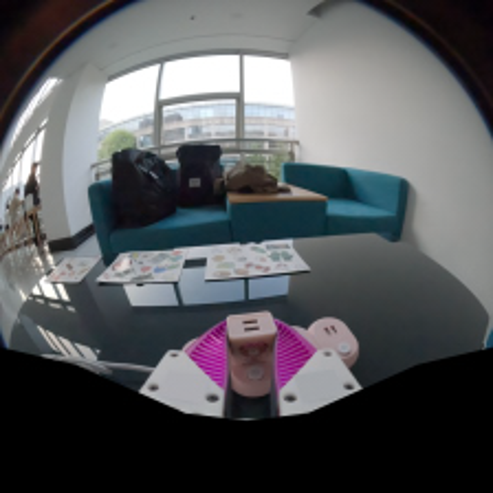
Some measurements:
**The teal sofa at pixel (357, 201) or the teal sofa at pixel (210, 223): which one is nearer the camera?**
The teal sofa at pixel (210, 223).

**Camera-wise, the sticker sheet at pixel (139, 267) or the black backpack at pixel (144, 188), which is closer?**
The sticker sheet.

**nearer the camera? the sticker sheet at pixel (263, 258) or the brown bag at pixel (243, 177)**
The sticker sheet.

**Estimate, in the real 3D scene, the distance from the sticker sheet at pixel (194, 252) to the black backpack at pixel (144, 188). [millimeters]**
537 mm.

